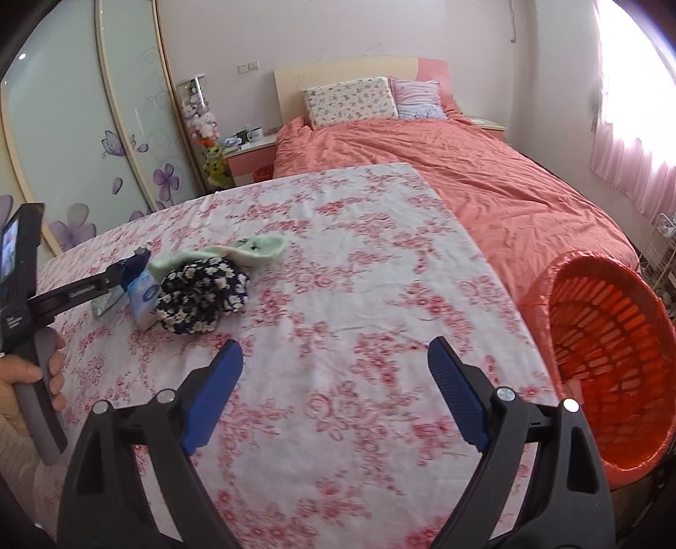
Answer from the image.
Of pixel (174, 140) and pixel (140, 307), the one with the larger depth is pixel (174, 140).
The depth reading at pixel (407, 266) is 22 centimetres.
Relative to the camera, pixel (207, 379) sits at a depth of 8 centimetres.
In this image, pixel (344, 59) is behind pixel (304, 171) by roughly 44 centimetres.
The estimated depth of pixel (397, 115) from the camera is 167 centimetres.
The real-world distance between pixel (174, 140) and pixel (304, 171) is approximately 146 centimetres.
